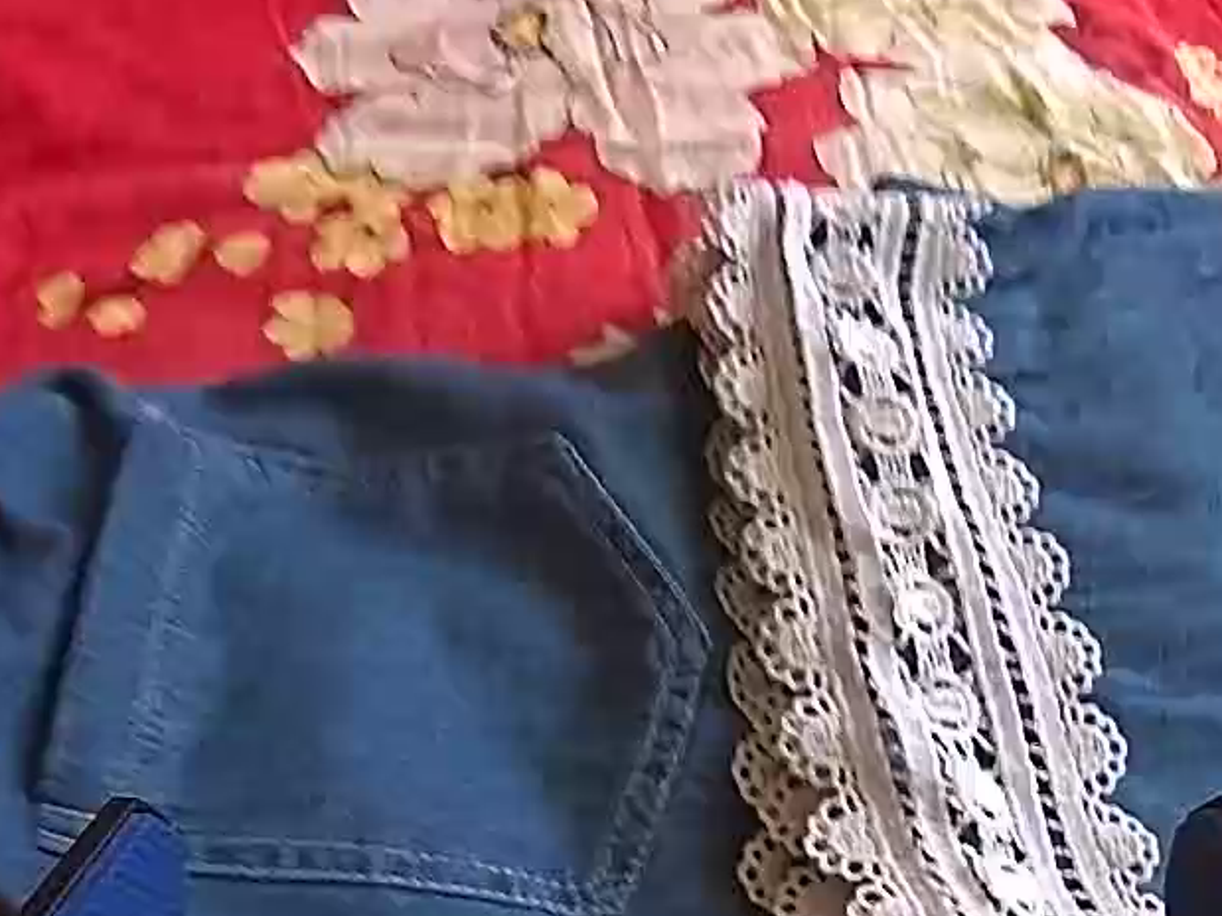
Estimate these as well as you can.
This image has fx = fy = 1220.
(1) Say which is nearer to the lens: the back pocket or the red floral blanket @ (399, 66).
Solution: The back pocket, I think.
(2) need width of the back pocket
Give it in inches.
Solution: My estimate is 4 inches.
